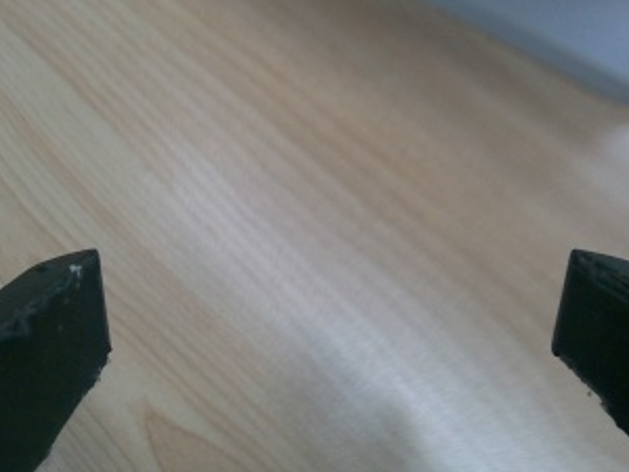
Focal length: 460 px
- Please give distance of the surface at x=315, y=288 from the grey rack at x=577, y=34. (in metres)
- 0.192 m
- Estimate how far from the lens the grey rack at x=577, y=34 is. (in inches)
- 9.3 in
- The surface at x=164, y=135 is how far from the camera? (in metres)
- 0.199 m
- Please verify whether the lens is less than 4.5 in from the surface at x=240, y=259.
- nope
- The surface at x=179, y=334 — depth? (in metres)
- 0.159 m
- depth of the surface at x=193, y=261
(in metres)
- 0.172 m
